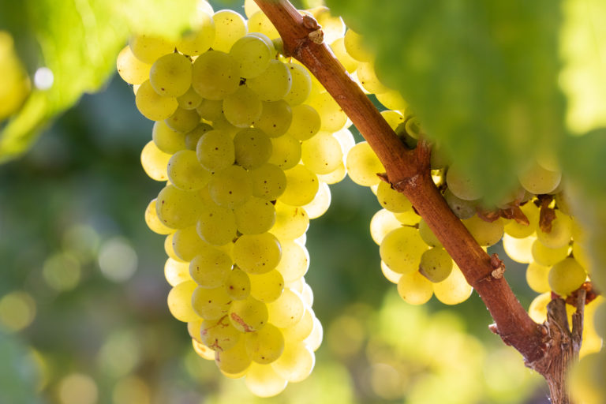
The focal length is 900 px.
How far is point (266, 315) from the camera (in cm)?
32.8
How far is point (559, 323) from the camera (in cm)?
29.8
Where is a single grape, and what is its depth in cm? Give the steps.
Pixel: (171, 75)
Edge pixels: (158, 93), (185, 56)
Span in the image = √((185 - 158)² + (93 - 56)²) = 46 px
Real span ≈ 1.5 cm
Distance from the camera = focal length · real span / span in the image = 900 · 1.5 / 46 = 29.3 cm
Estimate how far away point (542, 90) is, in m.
0.167
